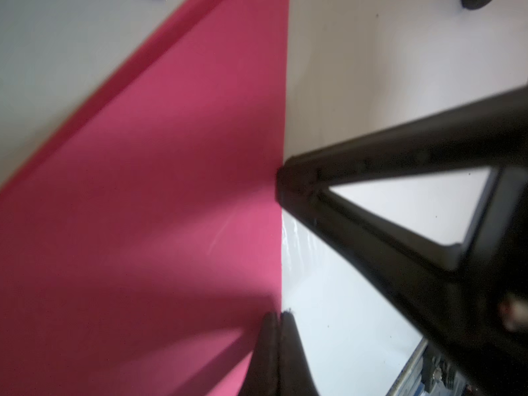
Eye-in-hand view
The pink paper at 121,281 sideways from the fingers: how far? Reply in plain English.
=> I need to move sideways to line up with the pink paper at 121,281, and the move is 45 mm left.
